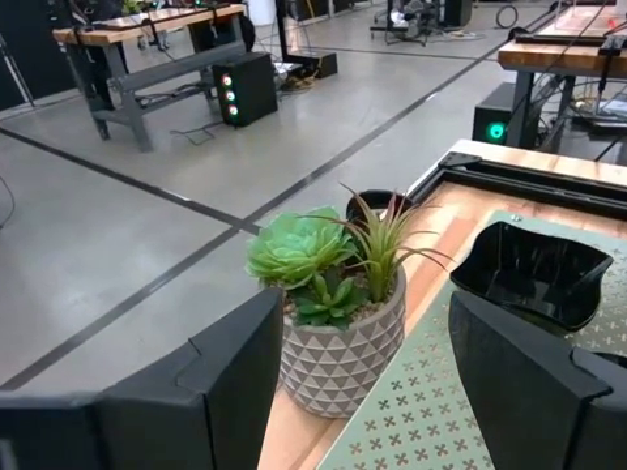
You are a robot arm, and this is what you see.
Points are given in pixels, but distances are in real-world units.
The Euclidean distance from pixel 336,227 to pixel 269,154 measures 2.76 m.
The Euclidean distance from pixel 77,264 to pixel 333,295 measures 2.17 m.
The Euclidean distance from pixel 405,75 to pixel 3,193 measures 3.67 m.
